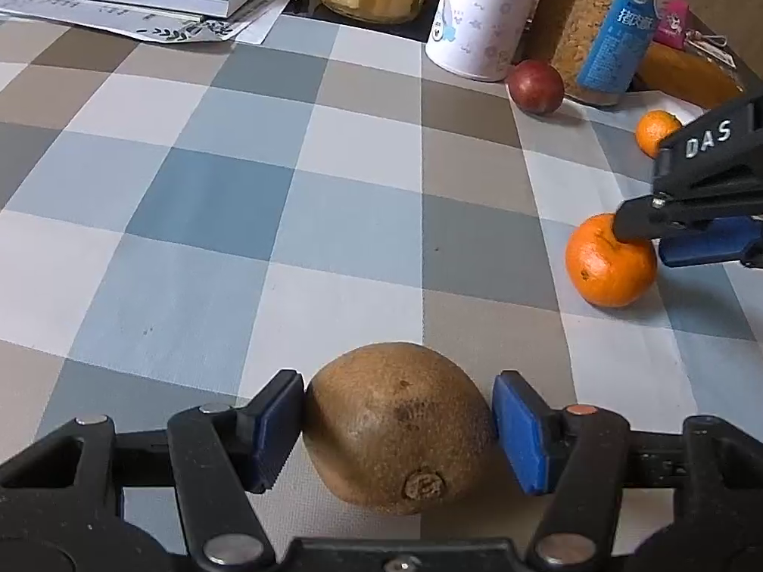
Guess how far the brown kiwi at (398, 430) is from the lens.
12.9 centimetres
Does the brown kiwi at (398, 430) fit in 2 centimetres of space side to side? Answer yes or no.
No
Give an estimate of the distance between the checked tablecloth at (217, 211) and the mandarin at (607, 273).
17.0 centimetres
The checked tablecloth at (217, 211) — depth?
23.6 centimetres
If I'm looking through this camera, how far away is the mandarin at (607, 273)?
23.2 centimetres
